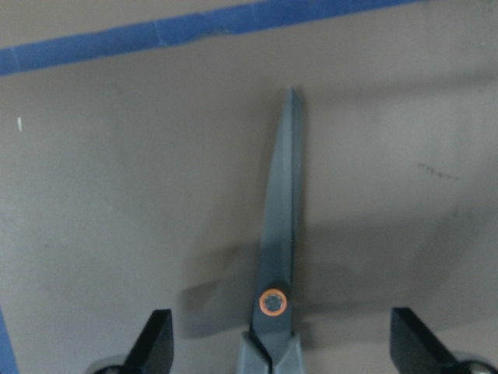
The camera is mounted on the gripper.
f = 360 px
Are my finger tips less than 4 cm off from the blade at 272,331? Yes or no? Answer: Yes
